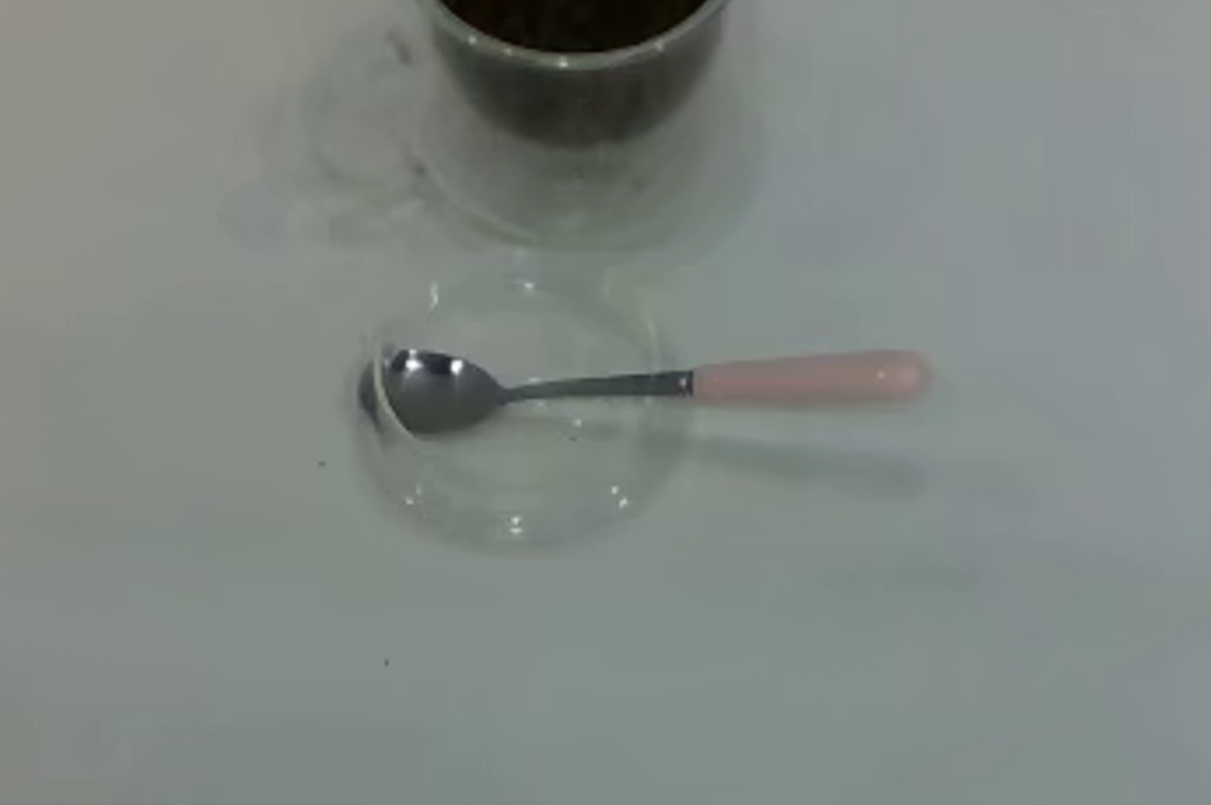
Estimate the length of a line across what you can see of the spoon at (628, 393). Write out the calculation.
Real span ≈ 14.8 cm
Endpoints: (358, 393), (918, 393)
Apparent span = 918 − 358 = 560 px
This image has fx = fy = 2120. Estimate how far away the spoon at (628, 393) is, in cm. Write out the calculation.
Distance = focal length × real span ÷ apparent span = 2120 × 14.8 ÷ 560 = 56.0 cm
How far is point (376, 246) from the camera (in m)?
0.590
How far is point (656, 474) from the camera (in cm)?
55.4
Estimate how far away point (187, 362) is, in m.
0.570
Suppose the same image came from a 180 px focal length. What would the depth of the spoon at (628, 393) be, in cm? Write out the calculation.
Distance = focal length × real span ÷ apparent span = 180 × 14.8 ÷ 560 = 4.8 cm
